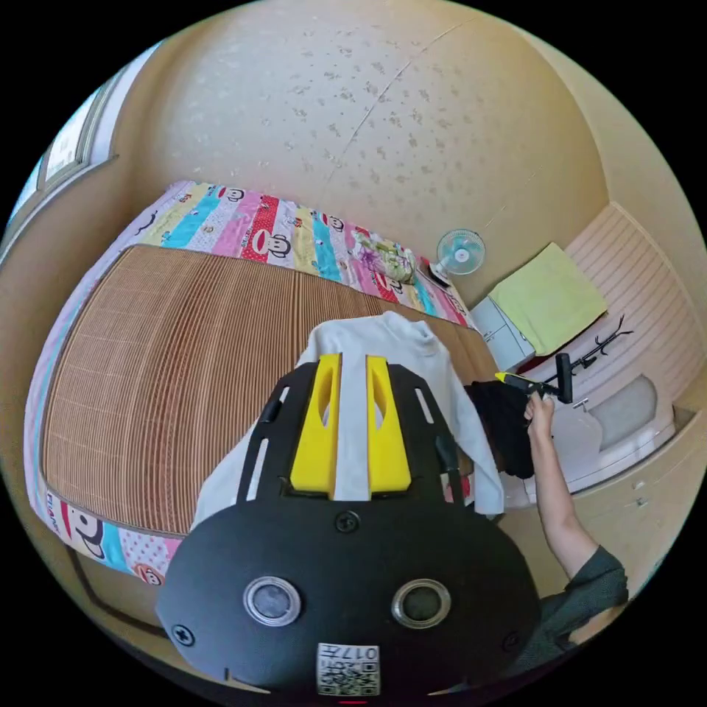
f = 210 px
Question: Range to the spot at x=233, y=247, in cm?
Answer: Its depth is about 63.8 centimeters.

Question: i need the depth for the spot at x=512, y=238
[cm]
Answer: Approximately 140.0 centimeters.

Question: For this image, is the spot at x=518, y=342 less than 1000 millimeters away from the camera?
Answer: Nope.

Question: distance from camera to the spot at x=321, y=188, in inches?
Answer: The camera is 39.9 inches from the spot at x=321, y=188.

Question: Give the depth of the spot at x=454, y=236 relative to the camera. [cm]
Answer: Close to 119.7 centimeters.

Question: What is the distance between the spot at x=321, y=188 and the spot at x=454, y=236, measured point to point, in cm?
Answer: Estimated: 93.7 centimeters.

